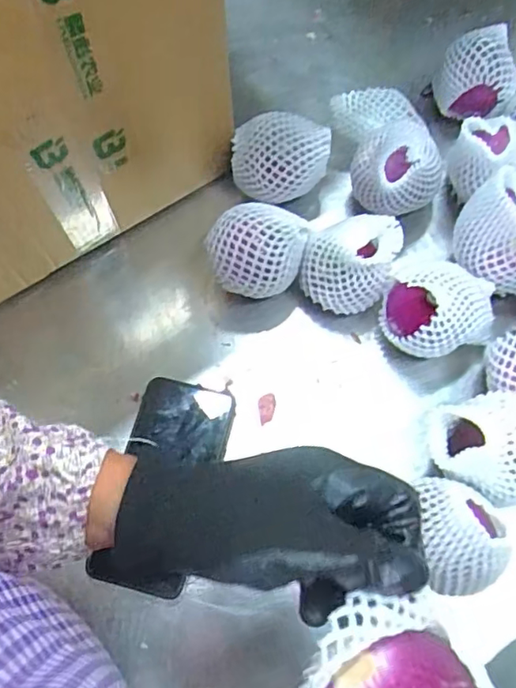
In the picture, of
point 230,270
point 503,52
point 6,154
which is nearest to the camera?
point 6,154

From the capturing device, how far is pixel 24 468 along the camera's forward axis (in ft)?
0.862

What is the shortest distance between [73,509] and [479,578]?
26.9cm

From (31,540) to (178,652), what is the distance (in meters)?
0.211

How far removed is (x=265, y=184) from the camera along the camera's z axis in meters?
0.535

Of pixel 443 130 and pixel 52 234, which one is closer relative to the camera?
pixel 52 234

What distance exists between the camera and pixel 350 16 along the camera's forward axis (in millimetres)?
654

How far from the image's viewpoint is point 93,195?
1.627ft

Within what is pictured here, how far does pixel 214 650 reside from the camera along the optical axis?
43.1 centimetres

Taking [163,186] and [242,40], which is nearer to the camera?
[163,186]

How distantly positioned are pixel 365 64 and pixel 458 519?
49.1 cm

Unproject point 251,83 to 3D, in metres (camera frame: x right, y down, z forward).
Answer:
(-0.007, -0.283, 0.629)

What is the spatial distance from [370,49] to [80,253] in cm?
38.9

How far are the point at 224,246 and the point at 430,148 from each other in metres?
0.193

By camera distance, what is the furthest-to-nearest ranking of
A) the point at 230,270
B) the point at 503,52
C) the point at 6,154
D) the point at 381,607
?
the point at 503,52 > the point at 230,270 > the point at 6,154 > the point at 381,607

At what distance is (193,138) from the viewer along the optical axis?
1.731 feet

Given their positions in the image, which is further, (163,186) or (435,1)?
(435,1)

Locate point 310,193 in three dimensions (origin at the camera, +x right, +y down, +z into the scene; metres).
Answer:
(0.052, -0.149, 0.573)

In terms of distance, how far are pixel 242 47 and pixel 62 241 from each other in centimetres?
30.9

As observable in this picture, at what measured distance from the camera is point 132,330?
21.19 inches

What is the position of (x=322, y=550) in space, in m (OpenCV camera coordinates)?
(0.027, 0.087, 0.242)

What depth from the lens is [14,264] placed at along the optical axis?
0.508 meters

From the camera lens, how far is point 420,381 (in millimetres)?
504
